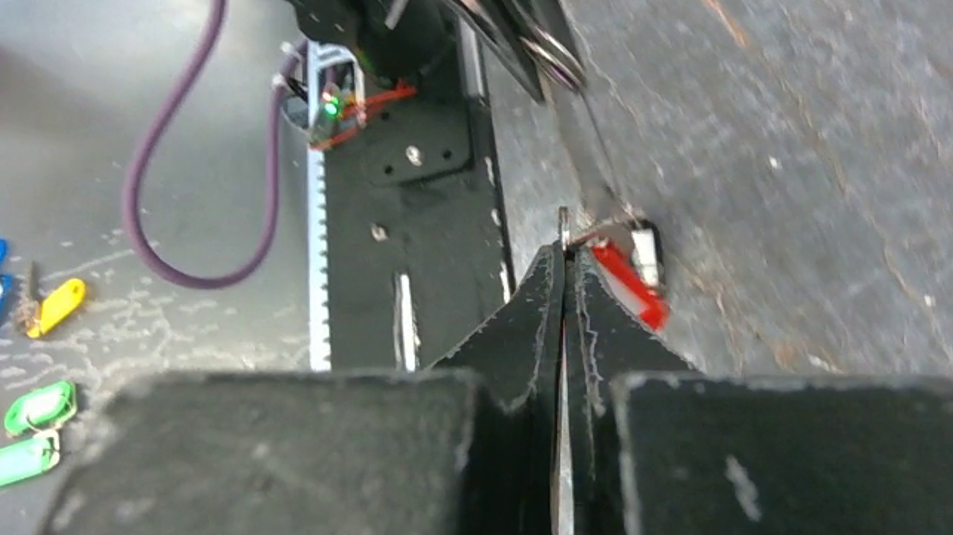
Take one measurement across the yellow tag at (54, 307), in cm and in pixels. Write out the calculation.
Actual span ≈ 4.9 cm
Edges: (27, 331), (84, 283)
Span in pixels = √((84 − 27)² + (331 − 283)²) = 75 px
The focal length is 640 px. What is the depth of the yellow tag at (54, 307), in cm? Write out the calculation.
Distance from the camera = focal length × actual span ÷ span in pixels = 640 × 4.9 ÷ 75 = 41.8 cm
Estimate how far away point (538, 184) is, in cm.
39.2
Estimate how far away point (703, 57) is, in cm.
39.9
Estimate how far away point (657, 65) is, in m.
0.403
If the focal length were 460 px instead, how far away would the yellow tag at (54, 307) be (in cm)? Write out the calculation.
Distance from the camera = focal length × actual span ÷ span in pixels = 460 × 4.9 ÷ 75 = 30.1 cm
